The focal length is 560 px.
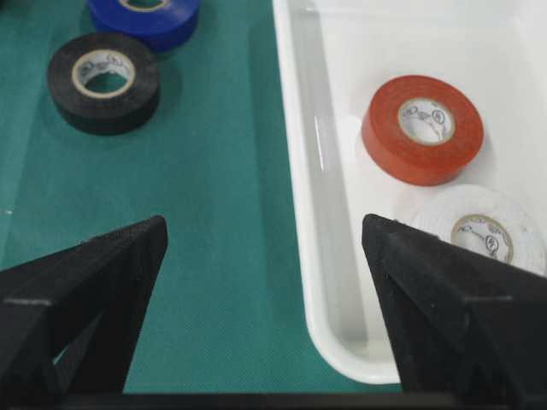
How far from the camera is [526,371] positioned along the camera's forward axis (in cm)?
7.8

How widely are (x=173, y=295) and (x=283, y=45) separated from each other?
0.524ft

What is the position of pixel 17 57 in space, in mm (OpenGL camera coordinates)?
(-159, 98, -347)

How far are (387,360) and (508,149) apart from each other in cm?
18.7

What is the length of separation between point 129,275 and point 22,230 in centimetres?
19.7

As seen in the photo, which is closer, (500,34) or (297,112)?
(297,112)

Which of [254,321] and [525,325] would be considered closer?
[525,325]

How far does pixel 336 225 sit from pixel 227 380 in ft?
0.352

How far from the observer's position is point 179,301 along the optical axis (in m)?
0.291

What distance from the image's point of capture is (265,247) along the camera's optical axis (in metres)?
0.312

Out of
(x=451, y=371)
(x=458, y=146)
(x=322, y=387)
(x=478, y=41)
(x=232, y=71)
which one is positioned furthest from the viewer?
(x=478, y=41)

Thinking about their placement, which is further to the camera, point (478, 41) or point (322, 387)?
point (478, 41)

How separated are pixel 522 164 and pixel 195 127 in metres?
0.214

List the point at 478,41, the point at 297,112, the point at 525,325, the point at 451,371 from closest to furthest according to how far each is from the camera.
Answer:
1. the point at 525,325
2. the point at 451,371
3. the point at 297,112
4. the point at 478,41

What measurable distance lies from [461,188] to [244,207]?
0.127 m

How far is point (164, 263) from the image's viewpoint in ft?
0.982

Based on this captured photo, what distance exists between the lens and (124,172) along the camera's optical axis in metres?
0.321

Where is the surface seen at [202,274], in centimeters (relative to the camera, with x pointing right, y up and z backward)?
(-3.7, -3.3, -30.0)

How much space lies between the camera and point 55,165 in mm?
317

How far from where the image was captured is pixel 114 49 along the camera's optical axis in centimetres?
33.9

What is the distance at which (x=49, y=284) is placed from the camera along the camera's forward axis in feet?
0.323

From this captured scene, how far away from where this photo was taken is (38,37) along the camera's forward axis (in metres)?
0.356

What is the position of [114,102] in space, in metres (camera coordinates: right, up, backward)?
(-0.091, 0.064, -0.322)
